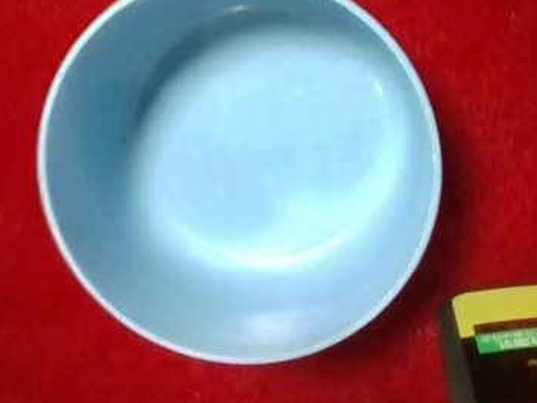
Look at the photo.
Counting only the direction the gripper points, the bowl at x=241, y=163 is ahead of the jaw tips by 0.17 meters.
